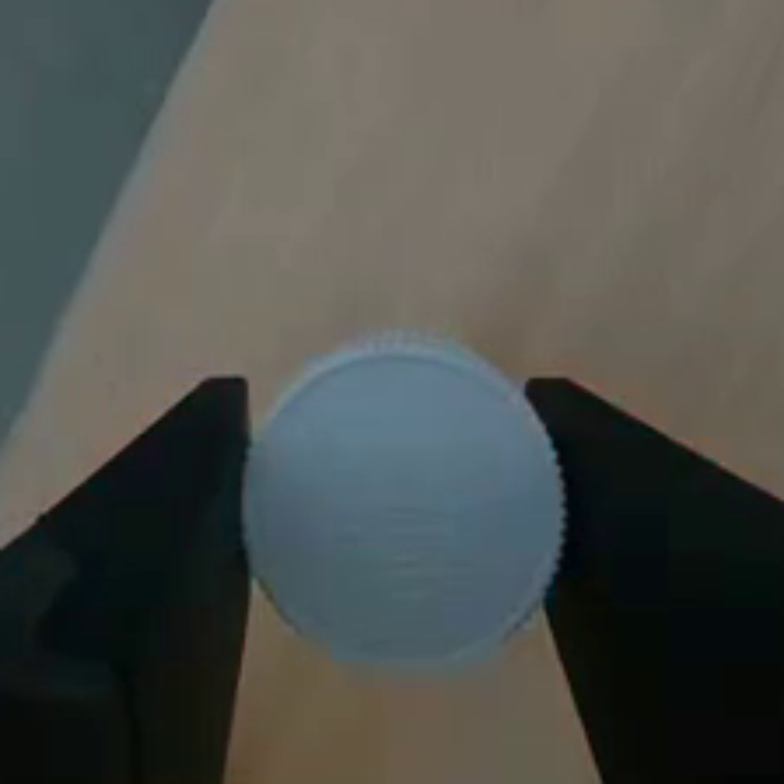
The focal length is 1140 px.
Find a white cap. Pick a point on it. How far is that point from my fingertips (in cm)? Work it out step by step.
Where the fingertips would meet: pixel (391, 437), depth ~ 11.0 cm
White cap: pixel (404, 488), depth ~ 8.8 cm
Ahead = object depth - fingertip depth = 8.8 - 11.0 = -2.2 cm
Right of the fingertips ~ -0.1 cm
Down from the fingertips ~ 0.0 cm
Distance = sqrt(ahead**2 + right**2 + down**2) = sqrt((-2.2)**2 + (-0.1)**2 + 0.0**2) = 2.2 cm
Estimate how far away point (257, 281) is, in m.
0.157
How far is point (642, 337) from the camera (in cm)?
14.4
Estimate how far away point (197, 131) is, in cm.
16.1
